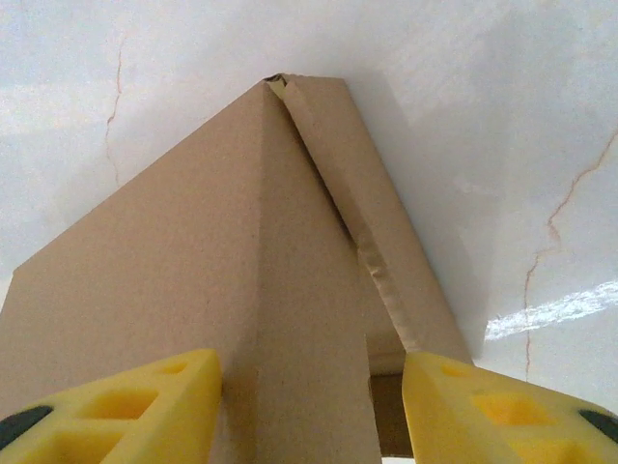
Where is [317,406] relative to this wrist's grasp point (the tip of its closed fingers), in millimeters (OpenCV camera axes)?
(1, 12, 4)

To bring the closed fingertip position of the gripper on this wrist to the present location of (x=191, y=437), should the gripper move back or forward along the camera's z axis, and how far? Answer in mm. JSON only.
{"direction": "back", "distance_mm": 20}

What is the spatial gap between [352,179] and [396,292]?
44 millimetres

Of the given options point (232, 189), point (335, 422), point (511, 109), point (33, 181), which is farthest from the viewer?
point (33, 181)

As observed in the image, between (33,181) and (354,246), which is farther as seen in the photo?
(33,181)

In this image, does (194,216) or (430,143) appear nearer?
(194,216)

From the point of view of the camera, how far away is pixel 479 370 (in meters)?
0.079

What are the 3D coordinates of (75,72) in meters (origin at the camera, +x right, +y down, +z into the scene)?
(-0.150, -0.104, 0.244)

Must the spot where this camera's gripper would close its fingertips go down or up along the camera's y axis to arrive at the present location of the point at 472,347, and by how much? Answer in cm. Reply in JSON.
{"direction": "down", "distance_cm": 2.5}

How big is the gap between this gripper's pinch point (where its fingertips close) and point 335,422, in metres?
0.019

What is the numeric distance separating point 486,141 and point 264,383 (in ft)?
0.417

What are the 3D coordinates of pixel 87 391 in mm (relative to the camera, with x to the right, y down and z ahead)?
(-40, 29, 69)

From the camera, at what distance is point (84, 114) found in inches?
10.10

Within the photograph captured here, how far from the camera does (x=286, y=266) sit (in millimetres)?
110

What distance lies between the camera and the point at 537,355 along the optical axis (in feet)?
0.585

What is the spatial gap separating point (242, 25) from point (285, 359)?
0.158 meters

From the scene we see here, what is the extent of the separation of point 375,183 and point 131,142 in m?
0.172

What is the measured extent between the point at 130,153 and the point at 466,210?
0.688 ft

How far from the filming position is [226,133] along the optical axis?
0.140 m

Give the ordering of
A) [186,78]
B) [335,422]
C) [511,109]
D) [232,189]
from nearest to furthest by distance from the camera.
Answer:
[335,422] → [232,189] → [511,109] → [186,78]

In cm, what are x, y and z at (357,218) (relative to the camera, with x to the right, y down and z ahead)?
(1.8, -0.5, 13.7)

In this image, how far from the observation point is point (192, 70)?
203 millimetres

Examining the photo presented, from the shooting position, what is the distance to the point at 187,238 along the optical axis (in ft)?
0.443

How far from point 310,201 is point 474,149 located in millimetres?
78

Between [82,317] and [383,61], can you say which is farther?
[82,317]

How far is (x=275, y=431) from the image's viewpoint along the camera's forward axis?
86 millimetres

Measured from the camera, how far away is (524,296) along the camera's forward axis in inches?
6.70
